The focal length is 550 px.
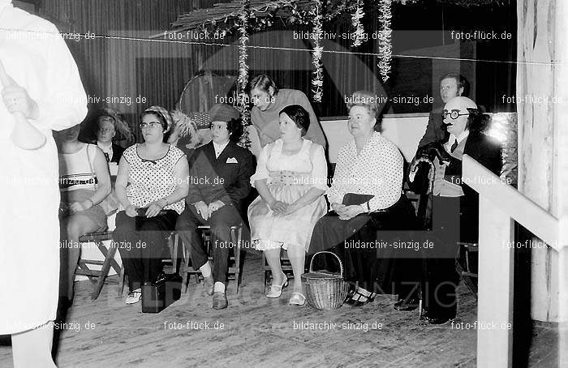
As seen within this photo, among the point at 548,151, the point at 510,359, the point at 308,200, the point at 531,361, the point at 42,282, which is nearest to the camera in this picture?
the point at 510,359

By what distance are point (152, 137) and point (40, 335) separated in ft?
6.43

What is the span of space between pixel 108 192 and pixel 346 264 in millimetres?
1740

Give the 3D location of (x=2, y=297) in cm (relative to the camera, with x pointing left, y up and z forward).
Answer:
(102, -41, 201)

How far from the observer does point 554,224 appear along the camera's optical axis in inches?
60.0

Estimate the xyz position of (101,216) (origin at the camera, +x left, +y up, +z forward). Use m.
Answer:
(1.31, -0.24, 3.96)

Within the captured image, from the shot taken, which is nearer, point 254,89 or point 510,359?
point 510,359

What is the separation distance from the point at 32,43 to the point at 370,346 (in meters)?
2.10

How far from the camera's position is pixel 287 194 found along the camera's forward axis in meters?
3.96

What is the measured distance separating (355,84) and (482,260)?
5256 mm

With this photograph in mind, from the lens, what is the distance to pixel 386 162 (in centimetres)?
365

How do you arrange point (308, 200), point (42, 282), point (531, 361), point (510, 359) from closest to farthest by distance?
point (510, 359)
point (42, 282)
point (531, 361)
point (308, 200)

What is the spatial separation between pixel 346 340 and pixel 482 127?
170 centimetres

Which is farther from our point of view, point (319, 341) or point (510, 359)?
point (319, 341)

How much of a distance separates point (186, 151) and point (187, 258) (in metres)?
0.95

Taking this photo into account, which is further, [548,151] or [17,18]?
[548,151]

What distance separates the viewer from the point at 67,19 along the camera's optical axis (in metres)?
6.59

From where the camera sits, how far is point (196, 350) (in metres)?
2.80

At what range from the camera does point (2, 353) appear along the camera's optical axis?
271 centimetres

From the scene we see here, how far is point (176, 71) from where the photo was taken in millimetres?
7688

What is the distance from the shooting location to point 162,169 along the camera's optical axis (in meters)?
3.92

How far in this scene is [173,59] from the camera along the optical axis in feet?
25.1

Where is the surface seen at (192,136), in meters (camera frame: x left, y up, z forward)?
(0.99, 0.52, 6.02)
